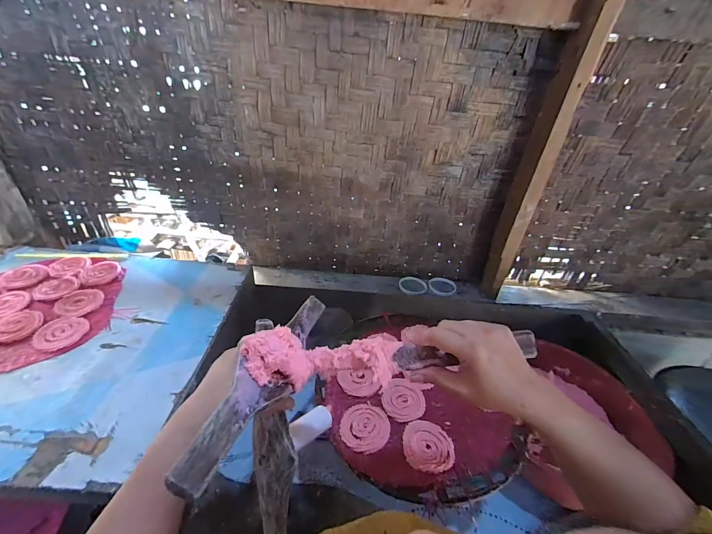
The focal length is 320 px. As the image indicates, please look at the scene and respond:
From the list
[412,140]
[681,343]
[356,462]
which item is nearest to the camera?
[356,462]

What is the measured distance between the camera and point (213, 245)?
45.36 inches

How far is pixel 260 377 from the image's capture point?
0.294m

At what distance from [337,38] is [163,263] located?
0.677m

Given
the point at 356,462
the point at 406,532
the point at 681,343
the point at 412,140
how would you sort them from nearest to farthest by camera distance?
the point at 406,532, the point at 356,462, the point at 412,140, the point at 681,343

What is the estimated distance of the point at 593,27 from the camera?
62.7cm

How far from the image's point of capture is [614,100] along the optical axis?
30.55 inches

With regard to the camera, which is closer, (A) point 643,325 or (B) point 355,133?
(B) point 355,133

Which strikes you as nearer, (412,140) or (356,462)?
(356,462)

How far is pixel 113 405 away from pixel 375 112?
0.785 meters

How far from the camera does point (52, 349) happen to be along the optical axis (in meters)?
0.573

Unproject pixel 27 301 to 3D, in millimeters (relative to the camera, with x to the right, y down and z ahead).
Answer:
(-668, 71, 653)

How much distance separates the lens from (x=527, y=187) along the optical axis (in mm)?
820

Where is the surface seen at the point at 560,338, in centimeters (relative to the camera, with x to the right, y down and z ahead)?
(55.0, 19.2, 85.9)

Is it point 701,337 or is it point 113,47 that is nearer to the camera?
point 113,47

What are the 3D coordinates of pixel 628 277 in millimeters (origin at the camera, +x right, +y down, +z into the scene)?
(873, 32, 1028)

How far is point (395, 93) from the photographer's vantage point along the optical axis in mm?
764

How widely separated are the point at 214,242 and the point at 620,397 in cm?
125.8

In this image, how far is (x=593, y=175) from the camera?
0.894 m

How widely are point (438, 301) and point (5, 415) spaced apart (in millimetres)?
947

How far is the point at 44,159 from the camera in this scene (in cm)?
90.2

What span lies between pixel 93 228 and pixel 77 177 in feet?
0.564

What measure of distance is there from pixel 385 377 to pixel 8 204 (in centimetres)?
123.3
